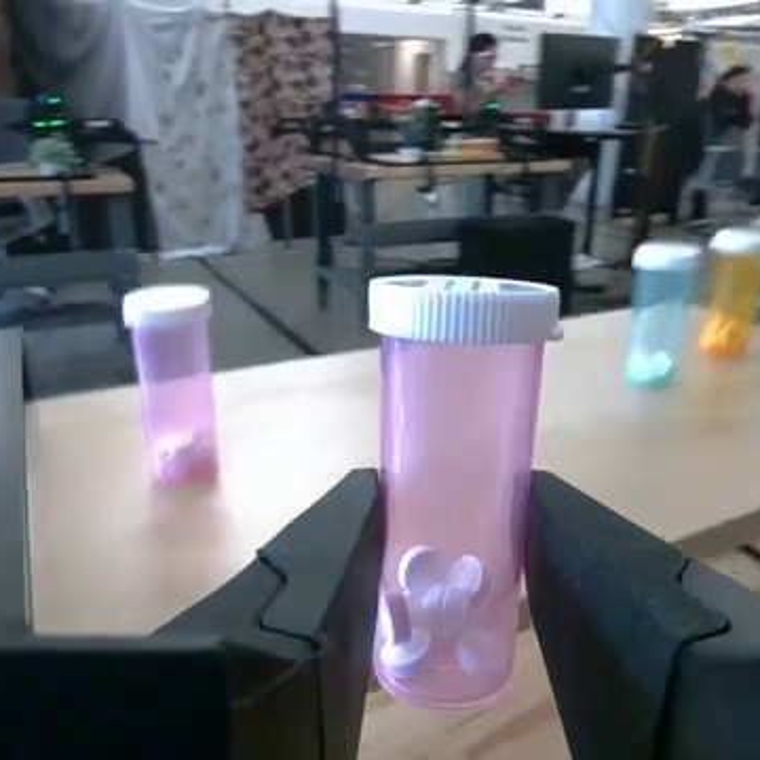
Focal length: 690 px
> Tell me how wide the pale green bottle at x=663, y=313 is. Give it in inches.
Around 1 in across.
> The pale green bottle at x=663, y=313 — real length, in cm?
Maybe 7 cm.
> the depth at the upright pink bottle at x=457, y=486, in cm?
The depth is 10 cm.
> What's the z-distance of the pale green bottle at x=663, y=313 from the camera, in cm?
Looks like 29 cm.
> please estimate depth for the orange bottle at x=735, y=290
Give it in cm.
Approximately 34 cm.
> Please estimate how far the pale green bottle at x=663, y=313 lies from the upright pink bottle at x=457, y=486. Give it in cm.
Around 22 cm.
